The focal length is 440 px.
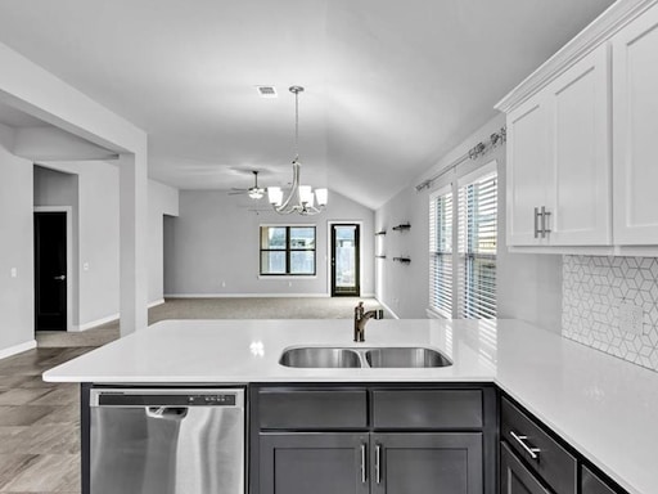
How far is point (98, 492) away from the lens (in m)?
1.74

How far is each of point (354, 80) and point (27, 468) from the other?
3643 millimetres

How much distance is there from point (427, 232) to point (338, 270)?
22.4 ft

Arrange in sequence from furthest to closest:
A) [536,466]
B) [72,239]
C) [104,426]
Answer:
[72,239]
[104,426]
[536,466]

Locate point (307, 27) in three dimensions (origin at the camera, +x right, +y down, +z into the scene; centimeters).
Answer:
(-14, -144, 292)

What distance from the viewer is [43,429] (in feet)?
11.3

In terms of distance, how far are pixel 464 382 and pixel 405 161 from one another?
434 centimetres

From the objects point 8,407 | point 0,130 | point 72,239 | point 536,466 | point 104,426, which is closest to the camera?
point 536,466

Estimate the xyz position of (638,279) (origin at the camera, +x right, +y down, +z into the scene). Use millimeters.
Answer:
(1224, 130, 1751)

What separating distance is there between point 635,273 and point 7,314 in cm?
678

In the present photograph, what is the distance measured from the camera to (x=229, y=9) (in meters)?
2.69

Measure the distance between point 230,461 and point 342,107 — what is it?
364cm

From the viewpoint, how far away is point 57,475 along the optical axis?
2.73 meters

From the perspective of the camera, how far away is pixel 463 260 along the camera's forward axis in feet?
14.0

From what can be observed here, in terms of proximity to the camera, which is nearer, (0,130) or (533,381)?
(533,381)

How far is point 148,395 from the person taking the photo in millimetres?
1724

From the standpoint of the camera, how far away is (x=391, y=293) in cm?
917

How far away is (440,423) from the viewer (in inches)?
68.0

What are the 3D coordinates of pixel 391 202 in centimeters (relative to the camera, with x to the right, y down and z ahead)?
(129, -91, 914)

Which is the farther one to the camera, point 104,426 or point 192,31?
point 192,31

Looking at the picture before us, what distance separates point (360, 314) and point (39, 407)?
3.32 meters

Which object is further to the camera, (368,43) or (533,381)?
(368,43)

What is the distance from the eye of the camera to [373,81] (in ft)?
11.8
